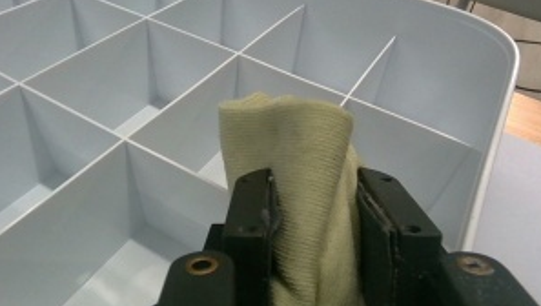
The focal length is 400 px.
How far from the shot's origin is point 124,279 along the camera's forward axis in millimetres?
170

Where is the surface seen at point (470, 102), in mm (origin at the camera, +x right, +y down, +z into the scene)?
(112, -28, 220)

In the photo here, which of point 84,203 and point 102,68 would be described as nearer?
point 84,203

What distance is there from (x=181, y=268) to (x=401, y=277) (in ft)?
0.134

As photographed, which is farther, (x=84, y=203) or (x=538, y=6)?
(x=538, y=6)

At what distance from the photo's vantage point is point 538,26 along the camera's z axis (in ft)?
6.073

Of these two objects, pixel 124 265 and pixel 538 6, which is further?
pixel 538 6

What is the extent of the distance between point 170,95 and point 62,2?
0.275ft

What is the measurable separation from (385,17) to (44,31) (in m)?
0.202

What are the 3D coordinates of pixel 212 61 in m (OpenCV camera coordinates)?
(-0.031, -0.050, 0.219)

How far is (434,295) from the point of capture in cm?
6.7

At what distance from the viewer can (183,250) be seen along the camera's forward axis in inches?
7.13

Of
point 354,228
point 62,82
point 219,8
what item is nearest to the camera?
point 354,228

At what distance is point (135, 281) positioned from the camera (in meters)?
0.170

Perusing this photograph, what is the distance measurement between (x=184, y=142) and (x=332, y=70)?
0.121m

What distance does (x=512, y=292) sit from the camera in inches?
2.32

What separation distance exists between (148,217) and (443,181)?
5.47 inches

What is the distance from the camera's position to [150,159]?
15.3 cm

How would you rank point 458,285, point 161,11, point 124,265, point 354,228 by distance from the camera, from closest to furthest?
1. point 458,285
2. point 354,228
3. point 124,265
4. point 161,11

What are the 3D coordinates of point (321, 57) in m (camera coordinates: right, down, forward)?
(0.034, -0.063, 0.267)

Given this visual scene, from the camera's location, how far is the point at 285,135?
96 millimetres

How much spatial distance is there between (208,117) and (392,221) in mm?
142

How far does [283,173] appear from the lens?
0.094 meters
